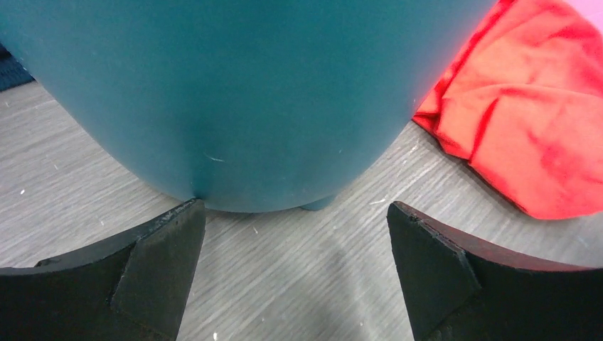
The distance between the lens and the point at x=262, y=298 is eighteen centimetres.
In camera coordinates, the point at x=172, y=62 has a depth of seven centimetres.
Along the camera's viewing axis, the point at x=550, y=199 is twenty-one centimetres out.
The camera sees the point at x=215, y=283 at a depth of eighteen centimetres.
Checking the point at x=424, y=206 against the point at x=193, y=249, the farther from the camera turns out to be the point at x=424, y=206.
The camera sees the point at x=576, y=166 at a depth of twenty-one centimetres.
